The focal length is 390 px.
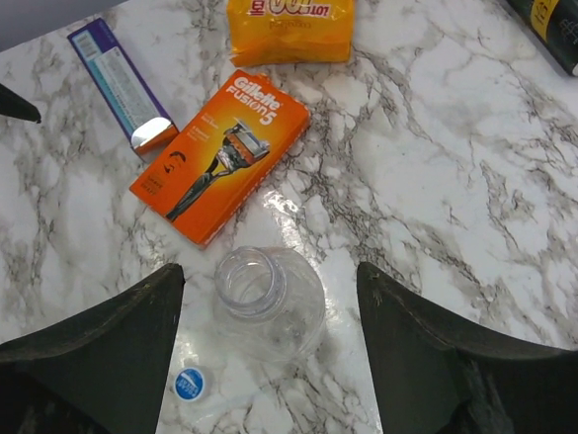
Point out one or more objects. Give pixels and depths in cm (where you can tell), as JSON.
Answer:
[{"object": "bottle", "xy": [280, 313]}, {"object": "purple strip", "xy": [123, 86], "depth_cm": 41.3}]

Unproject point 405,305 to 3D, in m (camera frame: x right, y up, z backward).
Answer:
(0.029, -0.022, -0.098)

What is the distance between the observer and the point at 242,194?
0.379 meters

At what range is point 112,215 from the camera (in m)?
0.408

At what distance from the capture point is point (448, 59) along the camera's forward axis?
1.409ft

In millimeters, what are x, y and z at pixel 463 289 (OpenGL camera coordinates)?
(156, -64, -346)

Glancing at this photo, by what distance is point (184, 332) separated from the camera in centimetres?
35.8

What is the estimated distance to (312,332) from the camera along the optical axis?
0.345 metres

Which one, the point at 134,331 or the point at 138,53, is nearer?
the point at 134,331

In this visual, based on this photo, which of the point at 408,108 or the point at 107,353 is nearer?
the point at 107,353

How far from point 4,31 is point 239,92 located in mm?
369

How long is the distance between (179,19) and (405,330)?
0.518 meters

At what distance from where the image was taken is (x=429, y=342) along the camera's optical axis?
7.5cm

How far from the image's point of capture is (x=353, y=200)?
0.385 m

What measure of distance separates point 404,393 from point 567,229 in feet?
1.153

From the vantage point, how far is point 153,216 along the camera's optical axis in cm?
40.2

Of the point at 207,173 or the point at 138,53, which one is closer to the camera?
the point at 207,173

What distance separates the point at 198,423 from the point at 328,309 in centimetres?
15.0
